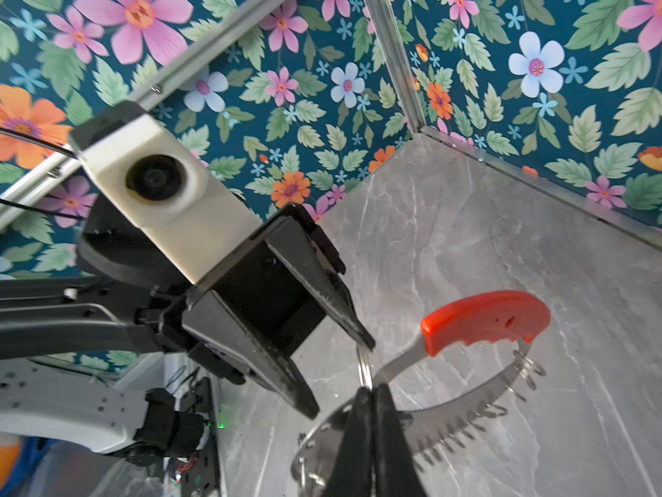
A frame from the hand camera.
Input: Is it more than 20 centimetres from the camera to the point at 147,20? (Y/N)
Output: Y
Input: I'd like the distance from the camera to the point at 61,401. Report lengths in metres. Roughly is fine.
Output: Roughly 0.40 metres from the viewpoint.
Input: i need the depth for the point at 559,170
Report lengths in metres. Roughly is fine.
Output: Close to 0.43 metres.
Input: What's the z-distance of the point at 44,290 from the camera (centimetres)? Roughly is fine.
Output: 26 centimetres.
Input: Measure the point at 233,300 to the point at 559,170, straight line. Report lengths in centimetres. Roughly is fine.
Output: Approximately 54 centimetres.
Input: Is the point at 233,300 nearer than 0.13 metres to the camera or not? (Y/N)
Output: N
